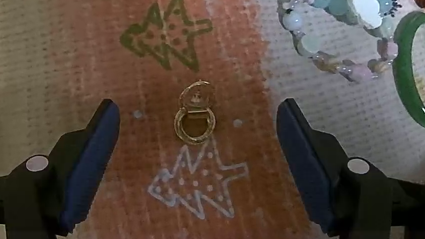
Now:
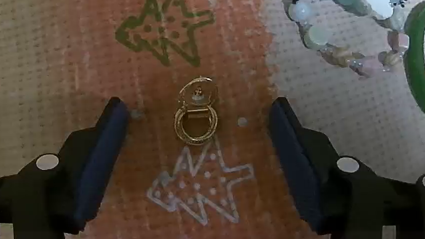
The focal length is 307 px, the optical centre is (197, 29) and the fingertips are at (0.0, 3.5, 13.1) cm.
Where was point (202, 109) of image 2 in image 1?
[200, 110]
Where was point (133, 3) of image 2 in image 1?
[137, 11]
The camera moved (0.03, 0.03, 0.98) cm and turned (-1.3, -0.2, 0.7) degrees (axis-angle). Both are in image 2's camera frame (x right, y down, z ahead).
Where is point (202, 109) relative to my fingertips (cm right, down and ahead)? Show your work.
In image 1: (200, 110)
Lens distortion: small
With the camera's turn undone = (200, 110) rotated by (1.3, 0.2, -0.7) degrees = (202, 103)
Disparity in y = 103 - 109 = -6 px, too small to triangulate
Estimated depth ~ 12.2 cm
Right of the camera = (x - centre x) * depth / focal length = (202 - 197) * 12.2 / 307 = 0.2 cm
Down from the camera = (y - centre y) * depth / focal length = (109 - 29) * 12.2 / 307 = 3.2 cm
From the fingertips = (right, down, depth) - fingertips = (0.2, 3.2, 12.2) - (0.0, 3.5, 13.1) = (0.2, -0.3, -0.9) cm
Is that point where the fingertips would close? yes
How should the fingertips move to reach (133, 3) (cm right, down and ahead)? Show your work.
In image 1: (137, 11)
Lens distortion: small
With the camera's turn undone = (137, 11) rotated by (1.3, 0.2, -0.7) degrees = (138, 5)
Disparity in x = 138 - 133 = 5 px, too small to triangulate
Estimated depth ~ 13.6 cm
Right of the camera = (x - centre x) * depth / focal length = (133 - 197) * 13.6 / 307 = -2.8 cm
Down from the camera = (y - centre y) * depth / focal length = (3 - 29) * 13.6 / 307 = -1.2 cm
From the fingertips = (right, down, depth) - fingertips = (-2.8, -1.2, 13.6) - (0.0, 3.5, 13.1) = (-2.8, -4.7, 0.5) cm
Is that point where the fingertips would close? no
